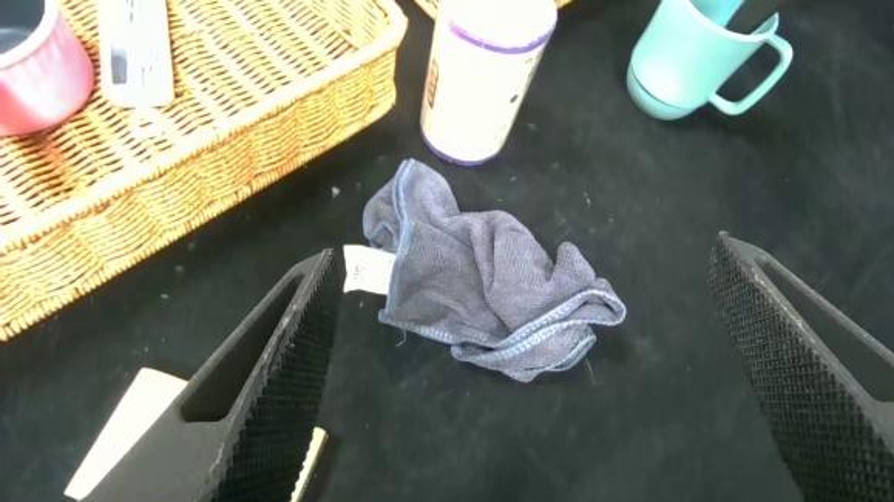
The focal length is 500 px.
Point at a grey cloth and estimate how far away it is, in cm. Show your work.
Location: (482, 295)
Edges: (363, 221), (591, 345)
Apparent size = √((591 − 363)² + (345 − 221)²) = 260 px
Physical size ≈ 15.6 cm
Depth = focal length × physical size ÷ apparent size = 500 × 15.6 ÷ 260 = 30.0 cm
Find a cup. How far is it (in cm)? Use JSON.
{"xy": [687, 54], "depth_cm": 35.1}
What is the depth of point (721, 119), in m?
0.43
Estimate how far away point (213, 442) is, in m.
0.07
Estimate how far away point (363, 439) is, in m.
0.27
